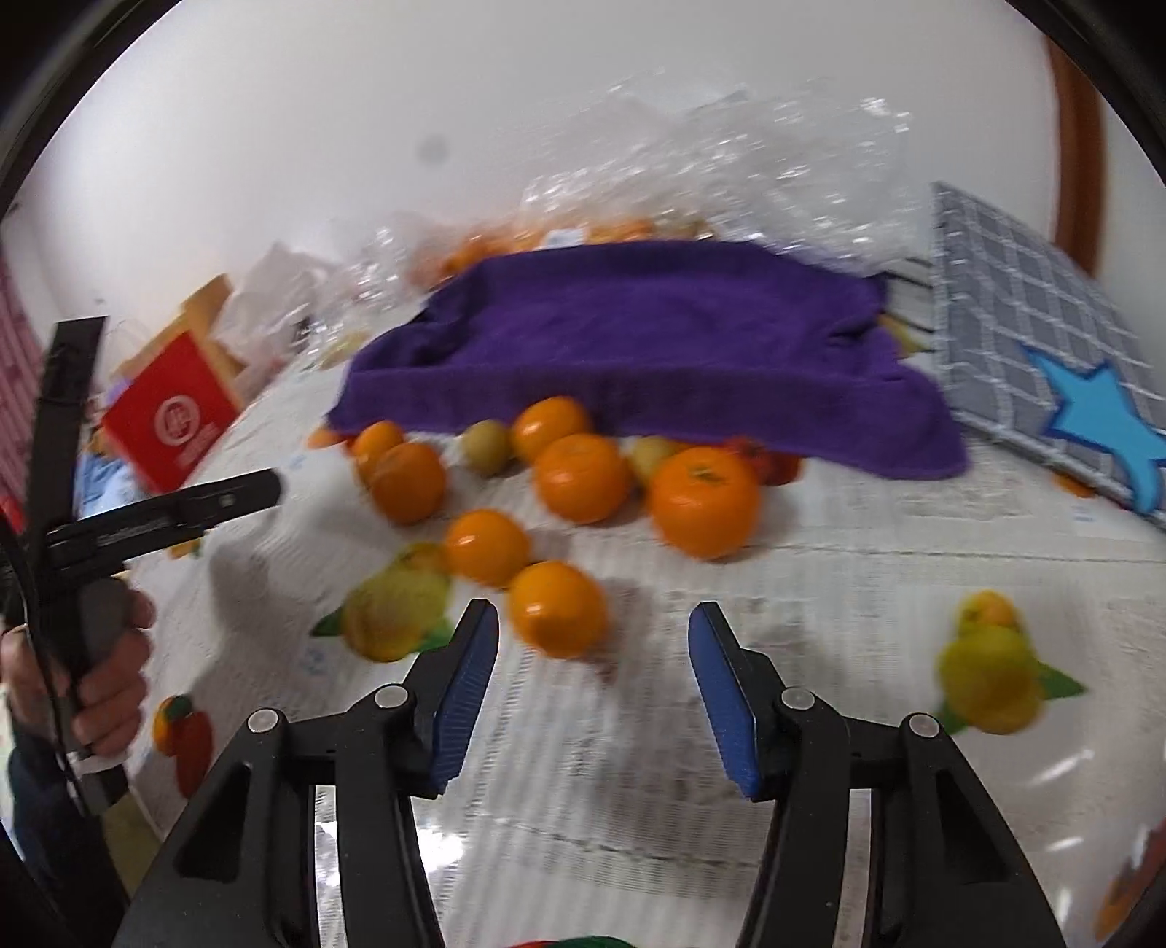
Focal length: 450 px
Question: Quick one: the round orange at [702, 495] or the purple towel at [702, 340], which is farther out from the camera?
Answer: the purple towel

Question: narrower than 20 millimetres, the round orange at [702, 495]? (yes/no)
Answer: no

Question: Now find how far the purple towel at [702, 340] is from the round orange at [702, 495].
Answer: 6 inches

